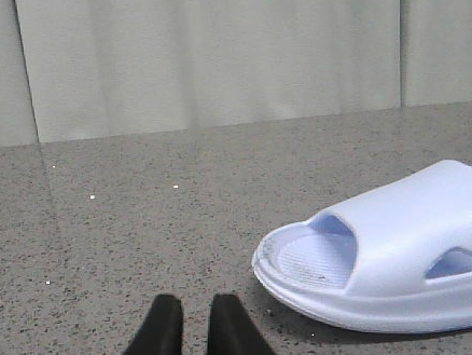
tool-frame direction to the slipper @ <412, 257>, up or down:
down
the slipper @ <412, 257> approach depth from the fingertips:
121 mm
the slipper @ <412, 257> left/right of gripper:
right
